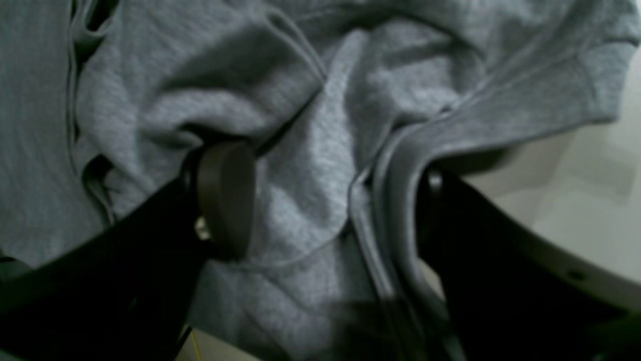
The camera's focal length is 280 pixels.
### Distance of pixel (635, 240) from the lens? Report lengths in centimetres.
8.6 centimetres.

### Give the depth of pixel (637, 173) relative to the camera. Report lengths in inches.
3.3 inches.

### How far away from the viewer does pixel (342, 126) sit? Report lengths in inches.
3.9 inches.

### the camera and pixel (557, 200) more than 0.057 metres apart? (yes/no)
Yes.

